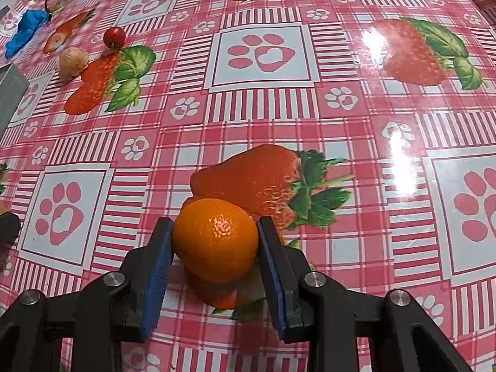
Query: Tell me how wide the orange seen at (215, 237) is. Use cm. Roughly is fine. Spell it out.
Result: Three centimetres
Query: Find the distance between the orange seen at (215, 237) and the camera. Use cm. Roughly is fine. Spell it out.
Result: Ten centimetres
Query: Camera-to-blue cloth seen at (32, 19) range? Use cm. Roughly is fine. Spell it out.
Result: Thirty-seven centimetres
